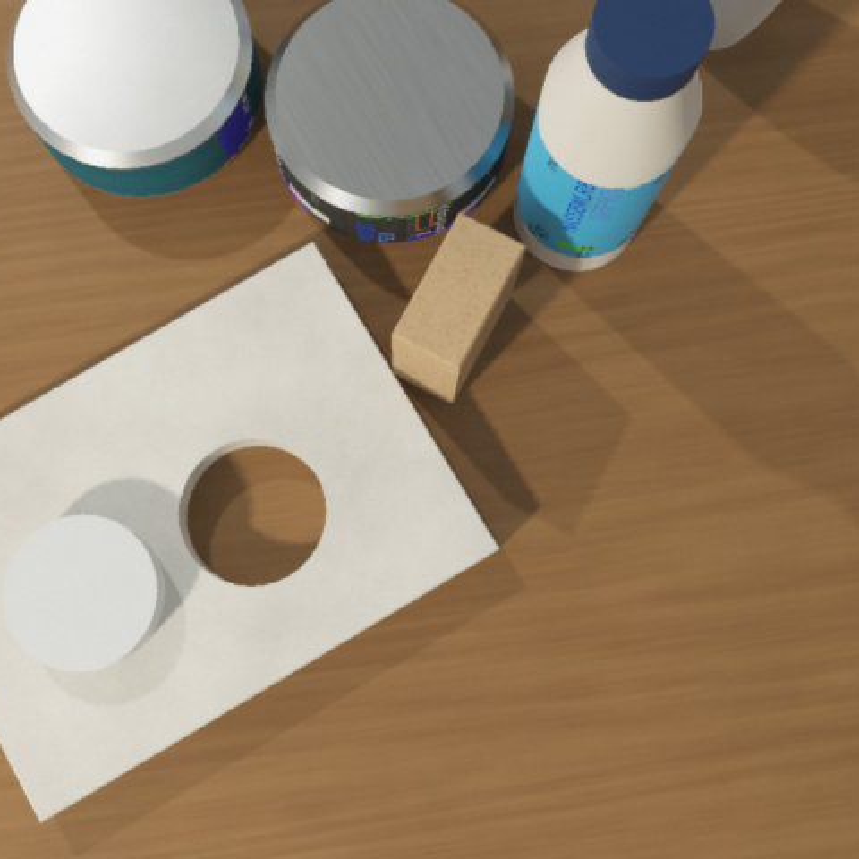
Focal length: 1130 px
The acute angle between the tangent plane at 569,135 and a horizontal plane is 72°.
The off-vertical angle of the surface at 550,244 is 0°.
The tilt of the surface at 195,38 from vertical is 90°.
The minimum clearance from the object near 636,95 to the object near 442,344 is 2 centimetres.
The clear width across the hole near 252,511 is 5 centimetres.
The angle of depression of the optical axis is 80°.
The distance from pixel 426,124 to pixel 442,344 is 8 centimetres.
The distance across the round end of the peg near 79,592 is 5 centimetres.
